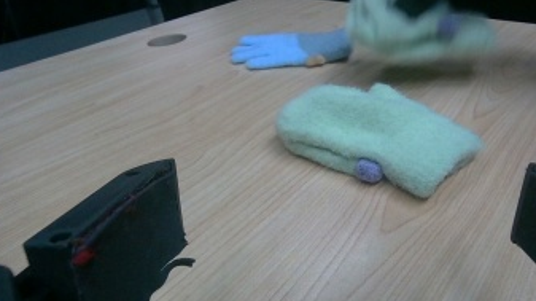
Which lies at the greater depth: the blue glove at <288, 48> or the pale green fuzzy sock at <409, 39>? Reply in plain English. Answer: Depth comparison of the blue glove at <288, 48> and the pale green fuzzy sock at <409, 39>: the farther is the blue glove.
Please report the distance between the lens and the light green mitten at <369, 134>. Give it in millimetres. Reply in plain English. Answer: The light green mitten at <369, 134> has a depth from the camera of 201 mm.
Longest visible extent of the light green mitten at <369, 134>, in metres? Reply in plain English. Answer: Based on the photo, the length of the light green mitten at <369, 134> is estimated at 0.110 m.
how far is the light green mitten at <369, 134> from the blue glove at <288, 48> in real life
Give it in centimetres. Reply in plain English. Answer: The distance from the blue glove at <288, 48> to the light green mitten at <369, 134> is 19.5 cm.
